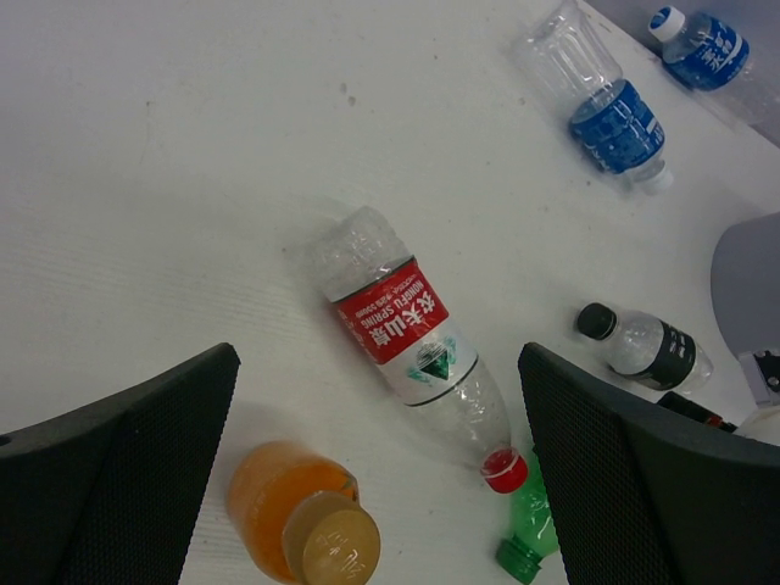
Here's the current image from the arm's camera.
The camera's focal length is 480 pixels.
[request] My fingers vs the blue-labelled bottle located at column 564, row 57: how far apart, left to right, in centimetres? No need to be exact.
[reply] From here, 16 centimeters right.
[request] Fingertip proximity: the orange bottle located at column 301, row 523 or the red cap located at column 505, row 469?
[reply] My pick is the orange bottle.
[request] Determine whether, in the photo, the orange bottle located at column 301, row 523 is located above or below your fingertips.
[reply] In the photo, the orange bottle located at column 301, row 523 is below the fingertips.
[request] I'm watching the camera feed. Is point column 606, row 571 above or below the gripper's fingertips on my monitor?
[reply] Point column 606, row 571 appears below the gripper's fingertips in the image.
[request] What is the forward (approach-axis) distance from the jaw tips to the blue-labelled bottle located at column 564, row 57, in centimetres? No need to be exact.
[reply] 37 centimeters or so.
